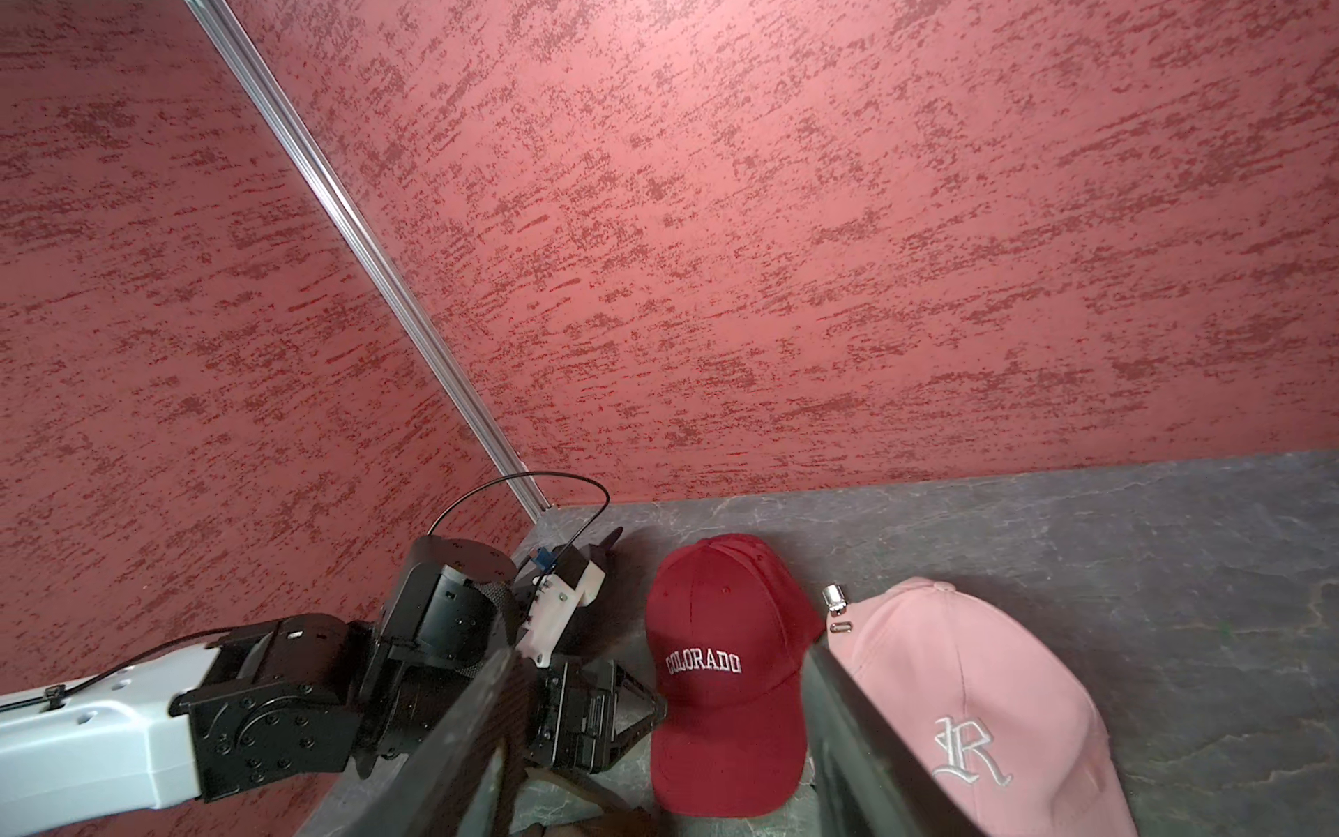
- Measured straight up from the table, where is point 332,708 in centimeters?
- Around 29.4 cm
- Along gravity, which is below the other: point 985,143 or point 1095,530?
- Point 1095,530
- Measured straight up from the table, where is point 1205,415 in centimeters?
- Around 5.0 cm
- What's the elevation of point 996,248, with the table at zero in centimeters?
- Around 25.6 cm
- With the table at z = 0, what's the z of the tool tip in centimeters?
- Around 36.8 cm
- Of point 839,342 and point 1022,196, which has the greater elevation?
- Point 1022,196
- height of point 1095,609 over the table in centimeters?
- Around 0.0 cm
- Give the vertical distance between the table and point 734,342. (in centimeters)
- Around 23.2 cm
